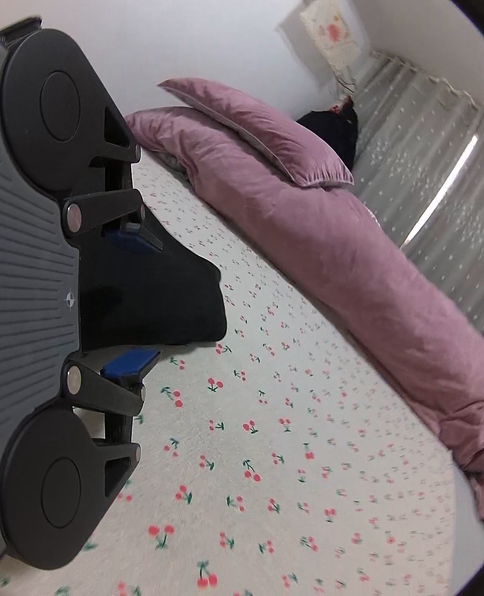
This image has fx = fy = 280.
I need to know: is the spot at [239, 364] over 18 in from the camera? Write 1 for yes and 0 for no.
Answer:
0
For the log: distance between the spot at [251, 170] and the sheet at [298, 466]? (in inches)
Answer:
Approximately 23 in.
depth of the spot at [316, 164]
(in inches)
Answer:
Approximately 23 in.
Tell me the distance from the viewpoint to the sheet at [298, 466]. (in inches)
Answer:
Approximately 8 in.
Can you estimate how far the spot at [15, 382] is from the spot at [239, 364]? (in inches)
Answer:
Approximately 9 in.
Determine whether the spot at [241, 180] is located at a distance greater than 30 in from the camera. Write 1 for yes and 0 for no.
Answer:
0
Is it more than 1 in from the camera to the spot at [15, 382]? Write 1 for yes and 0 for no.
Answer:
1
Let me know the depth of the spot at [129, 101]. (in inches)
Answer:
Approximately 46 in.
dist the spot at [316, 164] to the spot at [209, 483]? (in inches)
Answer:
Approximately 27 in.
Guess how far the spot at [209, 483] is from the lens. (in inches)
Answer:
Approximately 6 in.
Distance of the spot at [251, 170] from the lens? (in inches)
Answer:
Approximately 23 in.
